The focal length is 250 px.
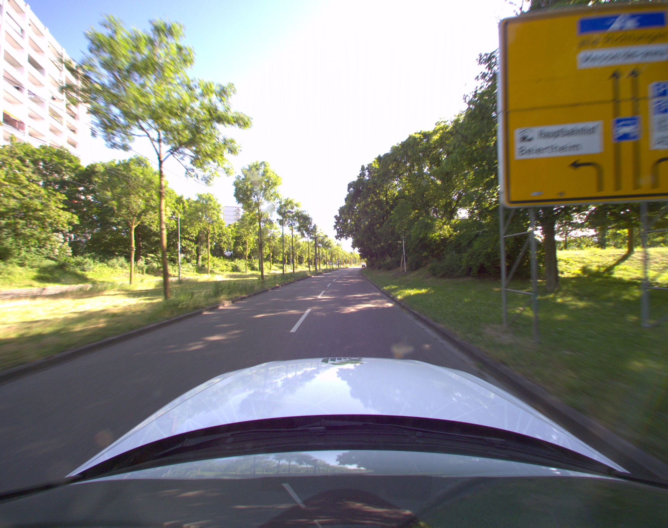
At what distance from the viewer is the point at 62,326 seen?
5834 mm

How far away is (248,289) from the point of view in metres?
12.9

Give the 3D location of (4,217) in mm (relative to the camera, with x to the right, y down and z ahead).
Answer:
(-28870, -3836, 21575)

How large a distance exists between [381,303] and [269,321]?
15.4 ft

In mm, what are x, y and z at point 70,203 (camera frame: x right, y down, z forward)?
(-27492, -5961, 25643)

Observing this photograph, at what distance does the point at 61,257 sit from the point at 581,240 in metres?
78.6

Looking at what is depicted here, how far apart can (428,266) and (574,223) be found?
10530mm

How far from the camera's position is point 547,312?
19.1 ft

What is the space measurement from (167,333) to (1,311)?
8292 millimetres

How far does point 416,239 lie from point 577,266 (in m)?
8.87

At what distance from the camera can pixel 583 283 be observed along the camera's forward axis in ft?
35.6

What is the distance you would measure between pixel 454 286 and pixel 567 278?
5.96 m

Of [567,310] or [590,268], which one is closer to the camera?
[567,310]

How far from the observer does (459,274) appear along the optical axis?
13.3 m

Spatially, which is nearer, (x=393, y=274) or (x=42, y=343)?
(x=42, y=343)

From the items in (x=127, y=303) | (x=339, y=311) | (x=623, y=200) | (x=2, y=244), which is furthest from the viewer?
(x=2, y=244)

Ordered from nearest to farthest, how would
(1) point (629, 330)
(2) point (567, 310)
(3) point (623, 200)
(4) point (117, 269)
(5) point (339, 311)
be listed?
(3) point (623, 200) < (1) point (629, 330) < (2) point (567, 310) < (5) point (339, 311) < (4) point (117, 269)

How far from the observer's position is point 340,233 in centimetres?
3809

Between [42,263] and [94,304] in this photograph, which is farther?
[42,263]

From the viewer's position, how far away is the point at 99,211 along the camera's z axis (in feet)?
106

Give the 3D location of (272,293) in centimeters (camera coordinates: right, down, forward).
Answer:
(-371, 167, 1388)

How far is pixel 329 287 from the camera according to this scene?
1687 cm

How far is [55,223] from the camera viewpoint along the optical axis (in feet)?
69.5
